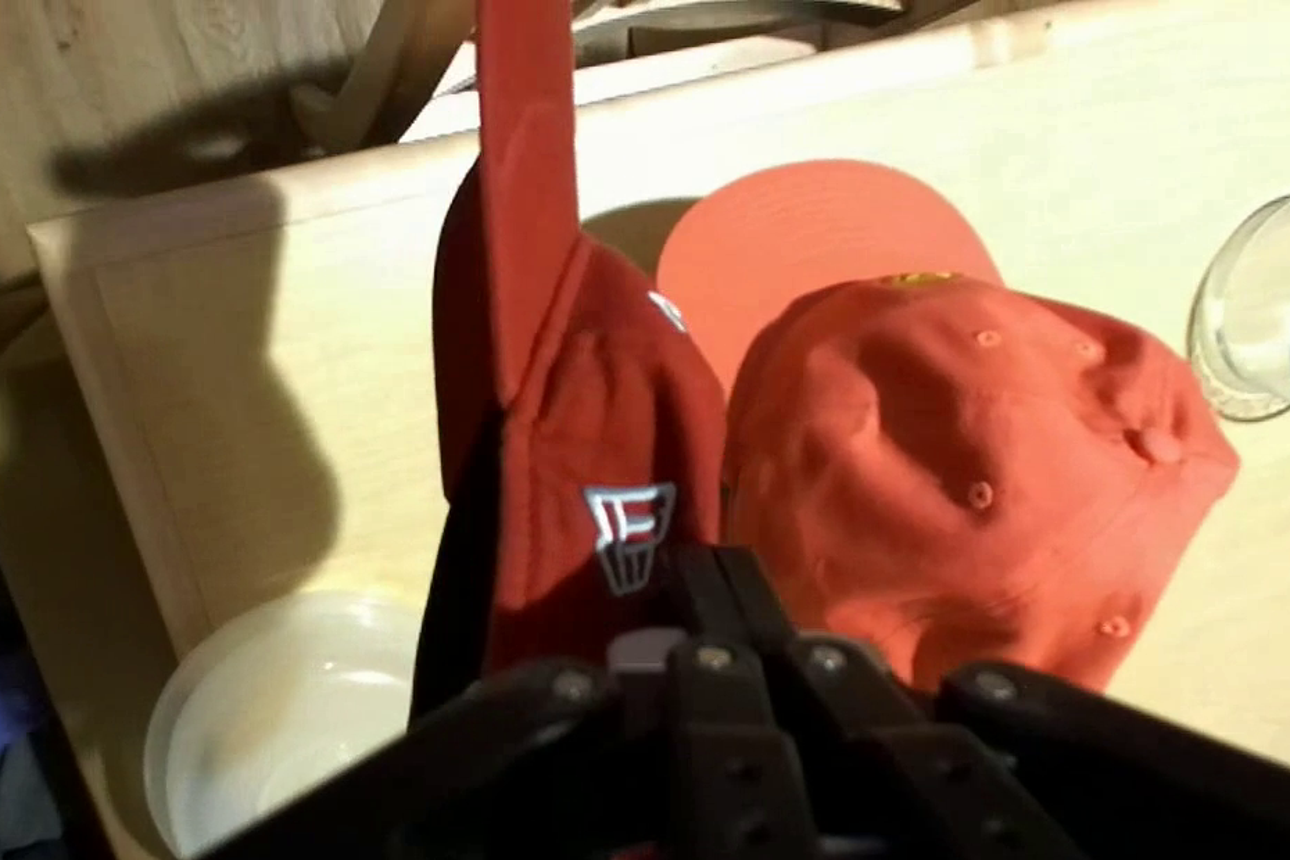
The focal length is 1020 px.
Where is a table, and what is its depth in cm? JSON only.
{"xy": [376, 348], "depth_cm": 54.4}
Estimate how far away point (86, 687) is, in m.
0.660
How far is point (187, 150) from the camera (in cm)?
123.2
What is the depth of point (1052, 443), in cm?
33.0
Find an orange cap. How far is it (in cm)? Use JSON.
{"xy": [931, 430], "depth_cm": 34.8}
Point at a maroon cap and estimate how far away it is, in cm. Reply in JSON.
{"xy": [591, 408], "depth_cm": 17.6}
